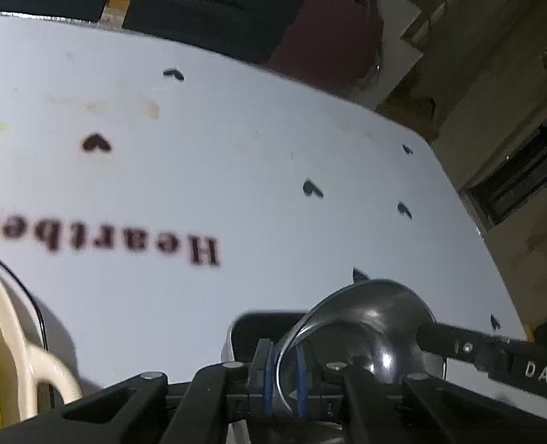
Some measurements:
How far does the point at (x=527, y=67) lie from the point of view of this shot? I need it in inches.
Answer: about 82.8in
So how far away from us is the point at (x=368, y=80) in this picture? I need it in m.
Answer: about 2.310m
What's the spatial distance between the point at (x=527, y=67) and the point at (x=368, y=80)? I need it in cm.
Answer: about 124.7cm
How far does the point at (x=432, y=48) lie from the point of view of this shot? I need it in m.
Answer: about 2.220m
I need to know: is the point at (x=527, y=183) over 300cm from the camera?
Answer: no
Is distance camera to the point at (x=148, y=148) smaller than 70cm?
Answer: yes
